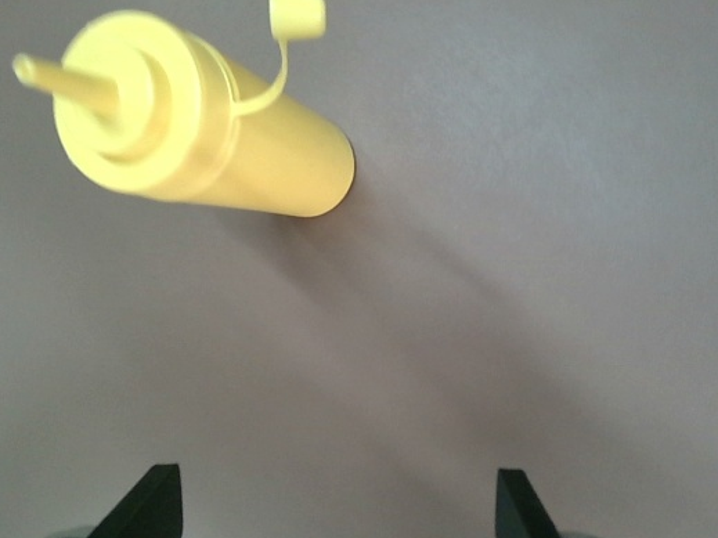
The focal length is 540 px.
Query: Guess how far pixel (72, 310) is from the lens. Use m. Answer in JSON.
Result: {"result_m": 0.405}
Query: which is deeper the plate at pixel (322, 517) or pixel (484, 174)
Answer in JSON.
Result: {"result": null}
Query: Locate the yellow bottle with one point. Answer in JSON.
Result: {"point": [197, 129]}
